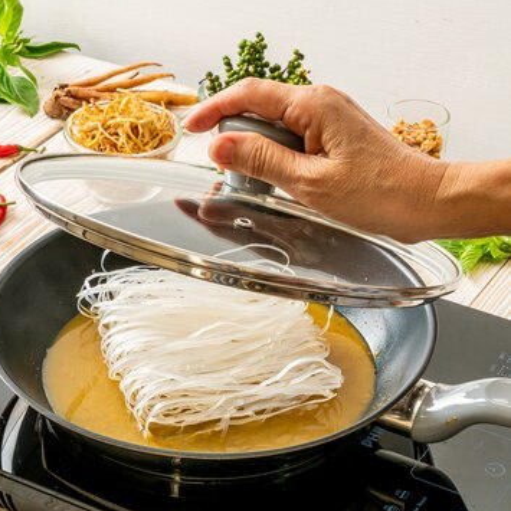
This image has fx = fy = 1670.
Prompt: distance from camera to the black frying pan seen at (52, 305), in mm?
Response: around 1121 mm

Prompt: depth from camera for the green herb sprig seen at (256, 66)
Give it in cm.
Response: around 142.1 cm

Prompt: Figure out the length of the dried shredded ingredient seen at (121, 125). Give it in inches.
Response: around 3.5 in

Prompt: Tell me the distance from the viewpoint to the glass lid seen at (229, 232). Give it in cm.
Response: around 99.2 cm

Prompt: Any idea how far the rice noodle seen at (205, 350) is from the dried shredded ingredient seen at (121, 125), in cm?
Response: around 42.0 cm

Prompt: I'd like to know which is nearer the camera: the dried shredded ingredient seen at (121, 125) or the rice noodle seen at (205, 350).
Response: the rice noodle

